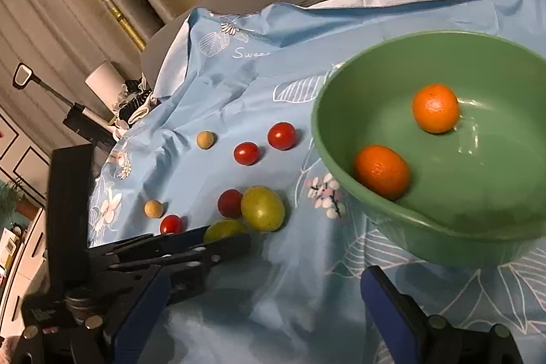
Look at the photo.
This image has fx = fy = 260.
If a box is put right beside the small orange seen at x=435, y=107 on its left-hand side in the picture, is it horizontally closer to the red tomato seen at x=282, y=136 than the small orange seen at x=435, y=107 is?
yes
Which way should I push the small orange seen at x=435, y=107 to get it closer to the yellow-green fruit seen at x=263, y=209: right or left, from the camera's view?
left
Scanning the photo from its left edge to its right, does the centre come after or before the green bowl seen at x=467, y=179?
before
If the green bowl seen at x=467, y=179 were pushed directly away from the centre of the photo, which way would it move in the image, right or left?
right
